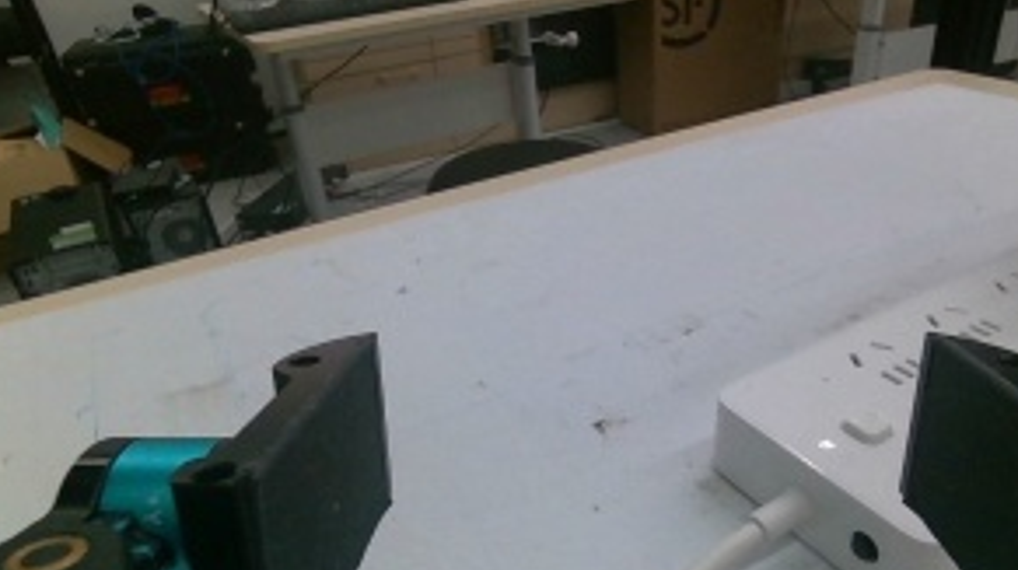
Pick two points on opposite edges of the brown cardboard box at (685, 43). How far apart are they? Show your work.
True size ≈ 57.5 cm
Edges: (620, 43), (778, 43)
Size in pixels = 778 - 620 = 158 px
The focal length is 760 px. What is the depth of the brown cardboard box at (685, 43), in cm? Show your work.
Depth = focal length * true size / size in pixels = 760 * 57.5 / 158 = 276.6 cm
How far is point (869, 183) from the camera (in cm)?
47.0
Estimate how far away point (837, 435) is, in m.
0.23
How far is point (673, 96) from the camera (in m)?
2.66
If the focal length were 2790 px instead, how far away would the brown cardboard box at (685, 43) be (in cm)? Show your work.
Depth = focal length * true size / size in pixels = 2790 * 57.5 / 158 = 1015.3 cm
